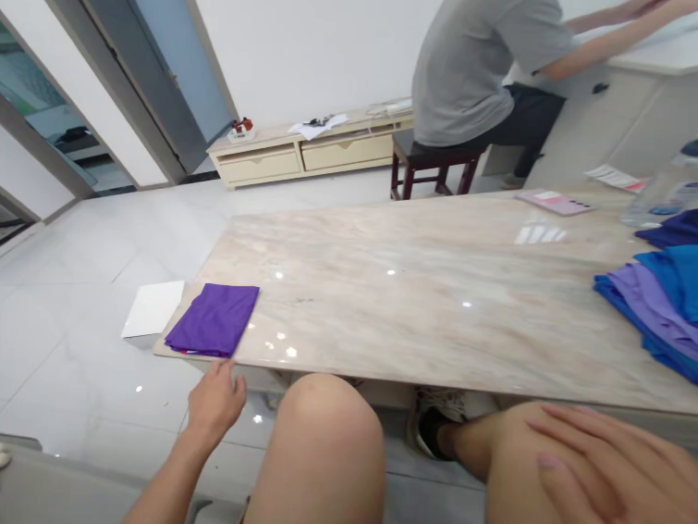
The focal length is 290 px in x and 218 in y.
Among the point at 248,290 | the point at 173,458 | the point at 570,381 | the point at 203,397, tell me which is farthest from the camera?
the point at 248,290

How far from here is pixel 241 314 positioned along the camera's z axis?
634mm

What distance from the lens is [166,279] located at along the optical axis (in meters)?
1.391

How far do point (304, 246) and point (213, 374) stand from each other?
515 millimetres

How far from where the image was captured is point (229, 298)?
66.6cm

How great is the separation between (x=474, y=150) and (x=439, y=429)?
1.255 meters

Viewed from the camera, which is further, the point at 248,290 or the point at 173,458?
the point at 248,290

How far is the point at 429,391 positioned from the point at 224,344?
1.635 feet

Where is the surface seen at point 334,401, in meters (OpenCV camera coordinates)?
(-0.018, 0.200, 0.326)

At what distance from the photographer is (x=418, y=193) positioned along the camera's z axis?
6.688 feet

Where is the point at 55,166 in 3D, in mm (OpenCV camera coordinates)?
(-2962, -1346, 2184)

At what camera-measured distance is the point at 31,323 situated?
1.137 meters

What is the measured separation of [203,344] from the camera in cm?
54.3

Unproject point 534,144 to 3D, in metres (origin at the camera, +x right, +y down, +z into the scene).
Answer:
(0.651, -0.587, 1.374)

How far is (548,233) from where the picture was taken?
840mm

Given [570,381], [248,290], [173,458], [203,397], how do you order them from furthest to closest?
[248,290] → [570,381] → [203,397] → [173,458]

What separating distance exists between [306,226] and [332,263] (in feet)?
0.803

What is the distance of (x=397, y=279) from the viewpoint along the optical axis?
2.371ft

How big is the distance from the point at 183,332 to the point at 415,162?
1230 millimetres

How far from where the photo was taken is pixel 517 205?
0.966 metres

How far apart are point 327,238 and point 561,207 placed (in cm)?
57.0
